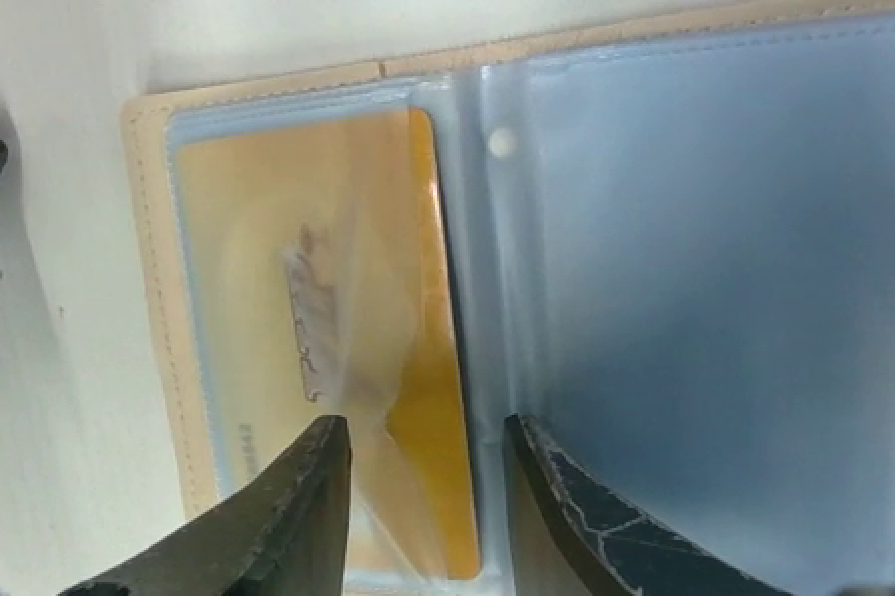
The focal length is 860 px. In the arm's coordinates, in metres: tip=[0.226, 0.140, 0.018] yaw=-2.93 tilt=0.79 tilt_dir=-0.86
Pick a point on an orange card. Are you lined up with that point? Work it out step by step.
Orange card: at (321, 311)
Going straight down, the gripper lands at: (440, 421)
Gap right in the picture ≈ -0.025 m
Gap up in the picture ≈ 0.018 m
Picture right, in the arm's axes = (cos(yaw), sin(yaw)) = (cos(-2.93), sin(-2.93)) = (-0.978, -0.210)
Picture up, in the arm's axes = (-sin(yaw), cos(yaw)) = (0.210, -0.978)
Move = gap right · picture right + gap up · picture up = -0.025 · (-0.978, -0.210) + 0.018 · (0.210, -0.978) = (0.028, -0.012) m
Goal = tip + move = (0.226, 0.140) + (0.028, -0.012) = (0.254, 0.128) m
Length of the move = √(0.028² + (-0.012)²) = 0.030 m
Lined up (within 0.02 m)? 0.030 ≥ 0.02, so no
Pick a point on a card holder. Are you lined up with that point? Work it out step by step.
Card holder: at (730, 252)
Going straight down, the gripper lands at: (440, 421)
Gap right in the picture ≈ 0.048 m
Gap up in the picture ≈ 0.033 m
Picture right, in the arm's axes = (cos(yaw), sin(yaw)) = (cos(-2.93), sin(-2.93)) = (-0.978, -0.210)
Picture up, in the arm's axes = (-sin(yaw), cos(yaw)) = (0.210, -0.978)
Move = gap right · picture right + gap up · picture up = 0.048 · (-0.978, -0.210) + 0.033 · (0.210, -0.978) = (-0.040, -0.042) m
Goal = tip + move = (0.226, 0.140) + (-0.040, -0.042) = (0.186, 0.098) m
Length of the move = √((-0.040)² + (-0.042)²) = 0.058 m
Lined up (within 0.02 m)? 0.058 ≥ 0.02, so no
